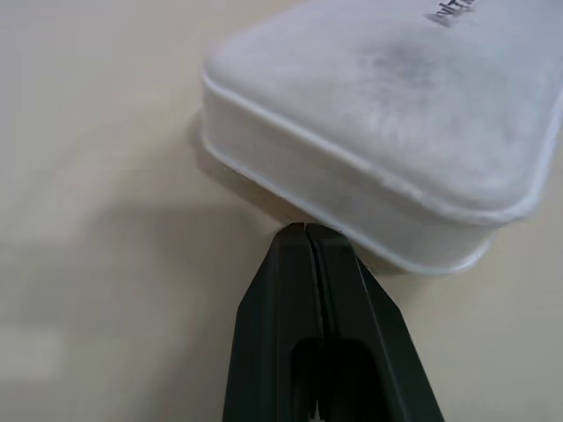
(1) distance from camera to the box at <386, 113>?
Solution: 7.8 centimeters
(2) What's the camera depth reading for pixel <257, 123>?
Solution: 8.2 centimeters
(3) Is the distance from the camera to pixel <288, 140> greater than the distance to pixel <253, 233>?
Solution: Nope
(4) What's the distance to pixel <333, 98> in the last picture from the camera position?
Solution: 8.0 centimeters
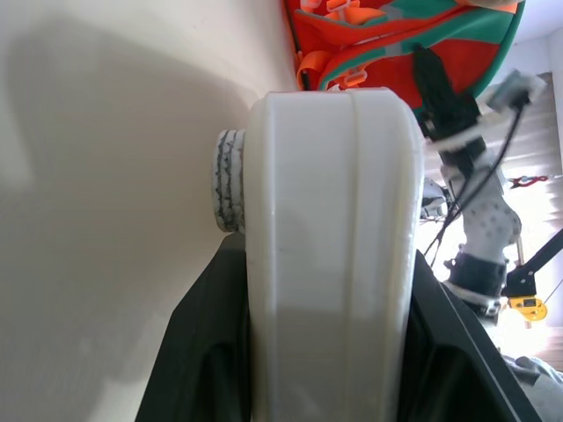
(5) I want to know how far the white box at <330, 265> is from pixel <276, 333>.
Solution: 1.6 centimeters
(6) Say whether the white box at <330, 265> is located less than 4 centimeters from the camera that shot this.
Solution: Nope
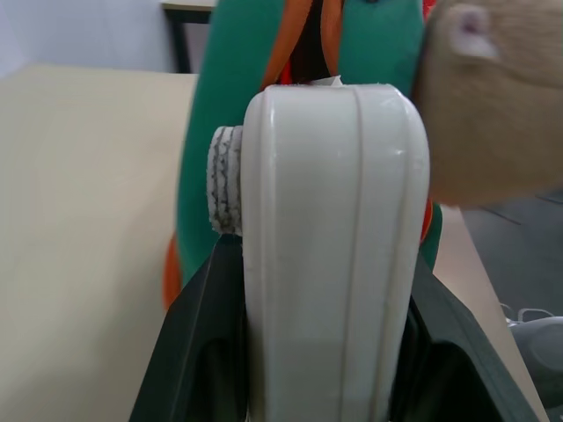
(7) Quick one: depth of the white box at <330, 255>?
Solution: 5.8 centimeters
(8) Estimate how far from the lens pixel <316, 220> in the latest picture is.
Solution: 5.8 centimeters
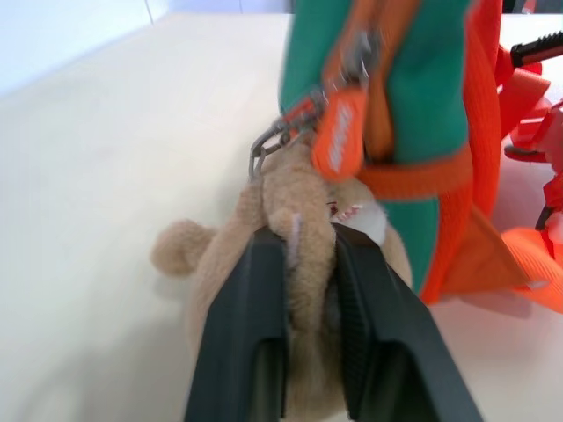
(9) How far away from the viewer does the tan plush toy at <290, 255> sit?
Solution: 7.8 centimeters
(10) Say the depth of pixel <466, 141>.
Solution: 11.0 centimeters
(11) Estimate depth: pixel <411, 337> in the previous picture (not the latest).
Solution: 5.8 centimeters
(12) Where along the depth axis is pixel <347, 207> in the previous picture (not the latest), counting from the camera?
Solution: 5.7 centimeters
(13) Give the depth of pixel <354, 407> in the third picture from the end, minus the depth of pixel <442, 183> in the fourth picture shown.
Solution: -4.9 centimeters
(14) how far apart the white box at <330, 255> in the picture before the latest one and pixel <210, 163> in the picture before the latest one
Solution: 3.0 centimeters
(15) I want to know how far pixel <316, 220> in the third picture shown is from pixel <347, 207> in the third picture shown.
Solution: 0.5 centimeters
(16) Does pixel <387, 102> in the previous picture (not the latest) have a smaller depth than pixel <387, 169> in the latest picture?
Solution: Yep
